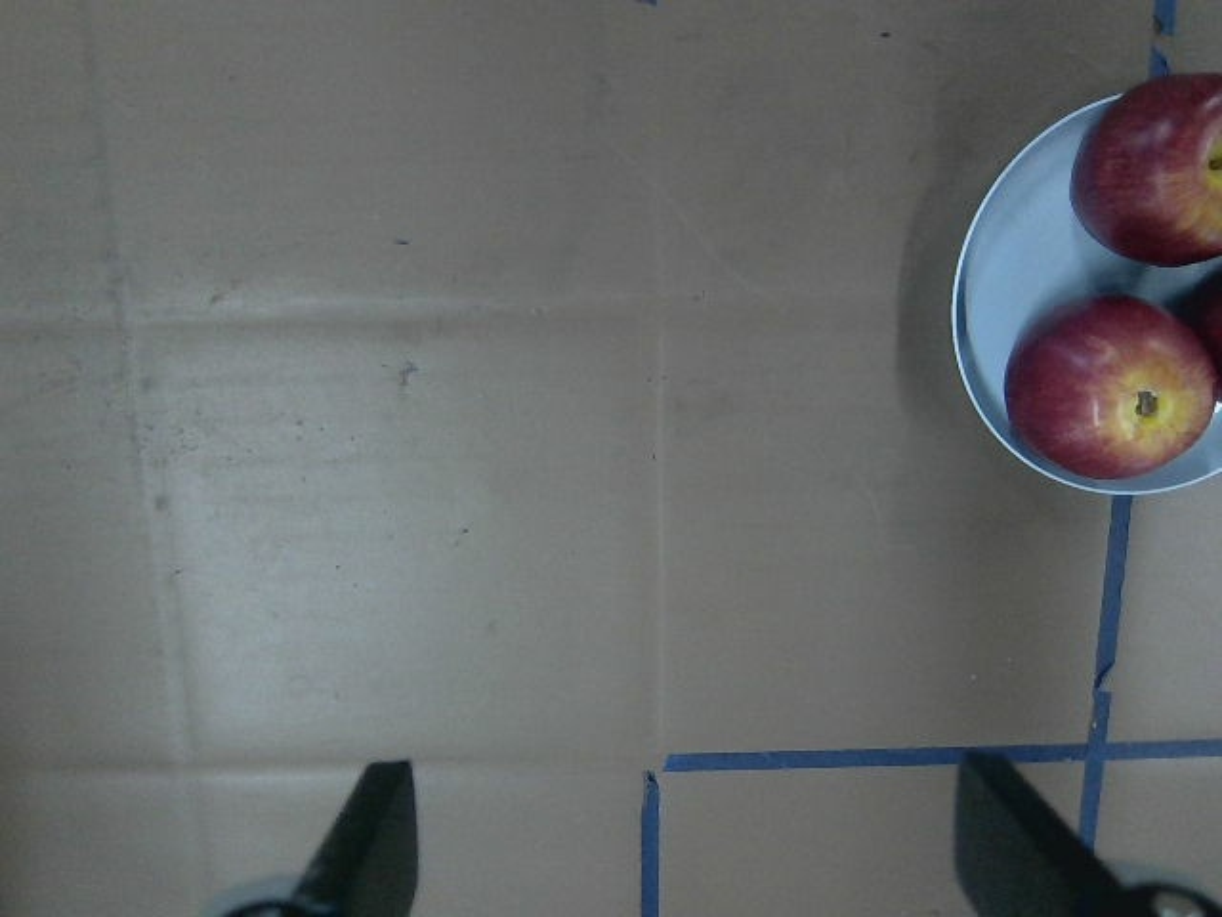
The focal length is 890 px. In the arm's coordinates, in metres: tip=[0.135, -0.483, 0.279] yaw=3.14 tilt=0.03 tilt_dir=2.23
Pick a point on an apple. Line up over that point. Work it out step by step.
Apple: pixel (1114, 381)
Spot straight below the gripper: (632, 504)
Offset right in the picture ≈ 0.197 m
Offset up in the picture ≈ 0.059 m
Picture right, in the arm's axes = (cos(yaw), sin(yaw)) = (cos(3.14), sin(3.14)) = (-1.000, 0.002)
Picture up, in the arm's axes = (-sin(yaw), cos(yaw)) = (-0.002, -1.000)
Move = offset right × picture right + offset up × picture up = 0.197 × (-1.000, 0.002) + 0.059 × (-0.002, -1.000) = (-0.197, -0.059) m
Target = tip + move = (0.135, -0.483) + (-0.197, -0.059) = (-0.062, -0.542) m
Length of the move = √((-0.197)² + (-0.059)²) = 0.206 m
Lined up to begin with (within 0.02 m)? 0.206 ≥ 0.02, so no
